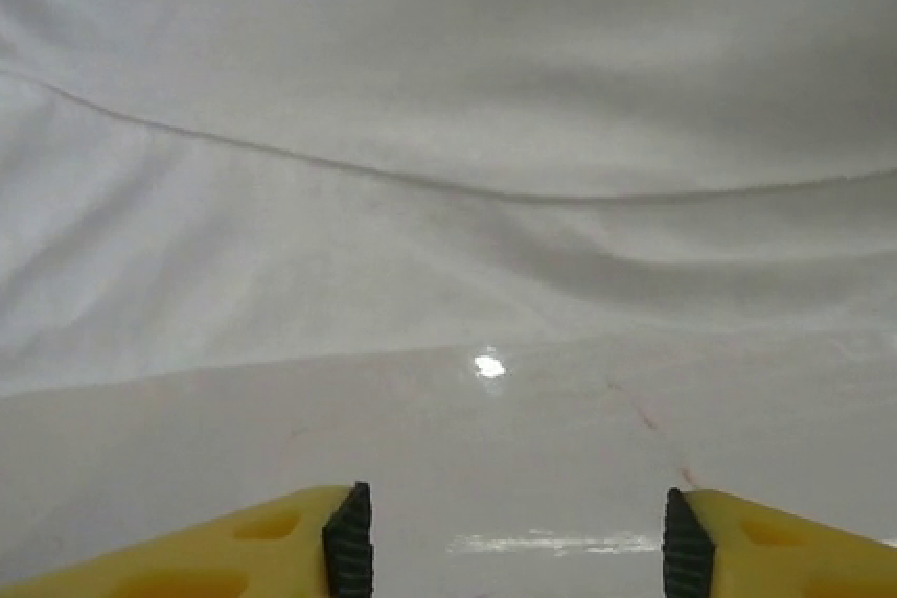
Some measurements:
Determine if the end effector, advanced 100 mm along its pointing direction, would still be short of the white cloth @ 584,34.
No
